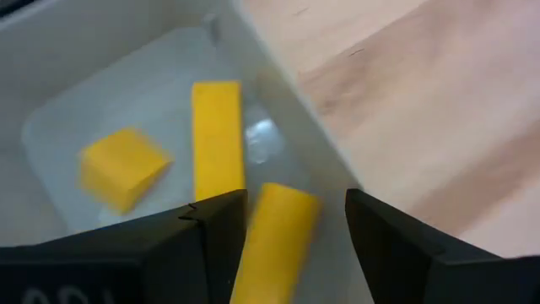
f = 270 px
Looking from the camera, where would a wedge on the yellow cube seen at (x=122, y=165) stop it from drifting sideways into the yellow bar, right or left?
Right
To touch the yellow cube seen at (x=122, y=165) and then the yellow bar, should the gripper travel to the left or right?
Right
